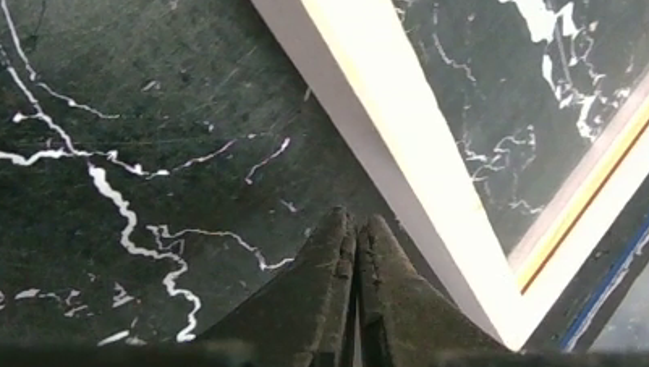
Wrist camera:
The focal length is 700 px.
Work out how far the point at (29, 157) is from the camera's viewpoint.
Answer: roughly 4.5 in
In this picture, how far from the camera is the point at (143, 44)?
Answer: roughly 4.6 in
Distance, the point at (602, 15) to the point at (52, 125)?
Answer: roughly 7.5 in
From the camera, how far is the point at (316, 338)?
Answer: roughly 3.2 in
